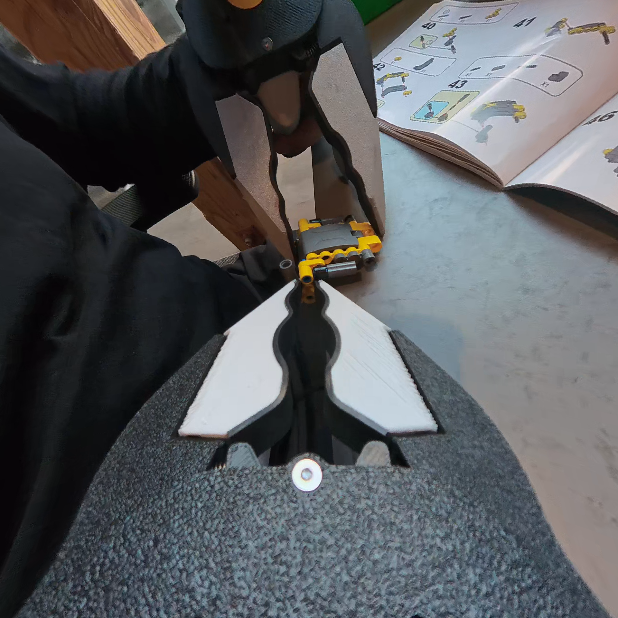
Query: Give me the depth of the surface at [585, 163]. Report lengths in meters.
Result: Approx. 0.126 m
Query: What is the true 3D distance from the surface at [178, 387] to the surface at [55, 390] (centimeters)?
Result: Approx. 11.6 cm
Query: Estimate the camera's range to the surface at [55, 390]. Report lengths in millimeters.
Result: Approx. 137 mm
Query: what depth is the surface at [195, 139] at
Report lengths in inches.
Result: Approx. 10.7 in
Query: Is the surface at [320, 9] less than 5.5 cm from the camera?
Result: No
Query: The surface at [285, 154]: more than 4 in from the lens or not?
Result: Yes
